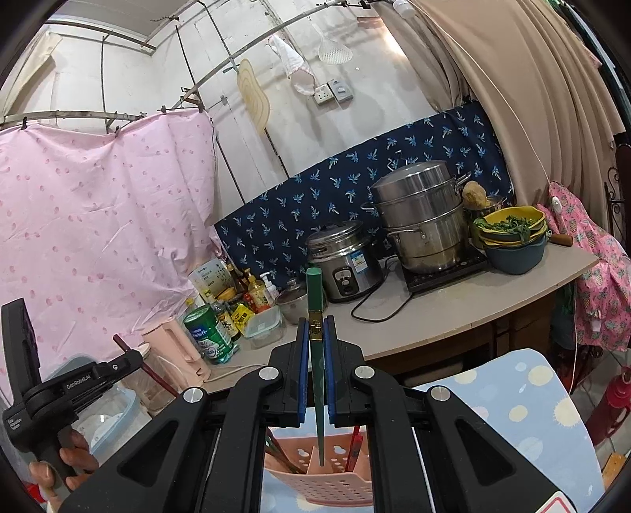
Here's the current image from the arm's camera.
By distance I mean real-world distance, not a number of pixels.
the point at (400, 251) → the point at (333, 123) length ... 710 mm
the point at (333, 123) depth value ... 1023 mm
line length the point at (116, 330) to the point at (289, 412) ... 836 mm
